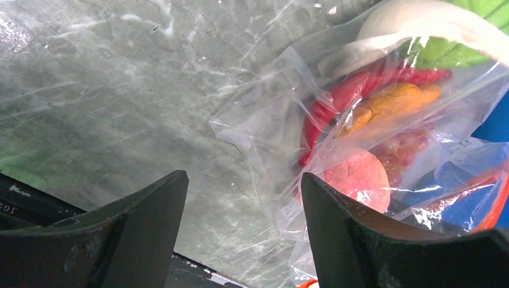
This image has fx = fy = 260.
The side-to-side move that centers the gripper on the fake food seen at (390, 102) is 0.109 m right.
The approach depth from the fingertips to the fake food seen at (390, 102) is about 0.070 m.
